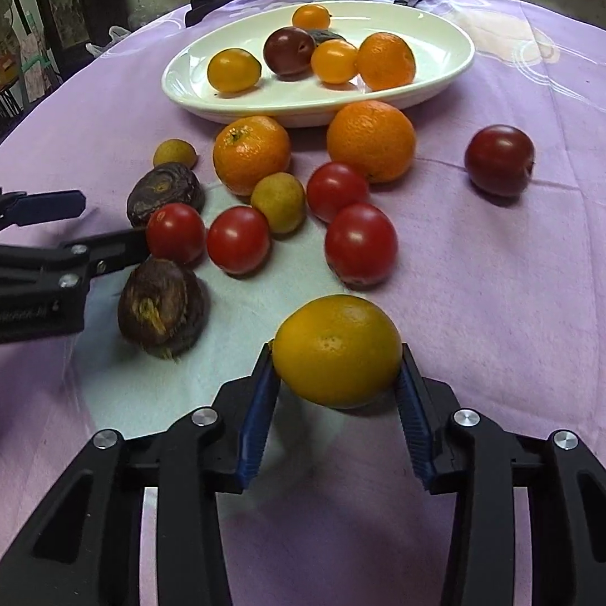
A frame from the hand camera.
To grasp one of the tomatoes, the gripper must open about 29 millimetres.
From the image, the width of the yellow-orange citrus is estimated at 37 millimetres.
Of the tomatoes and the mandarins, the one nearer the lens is the tomatoes.
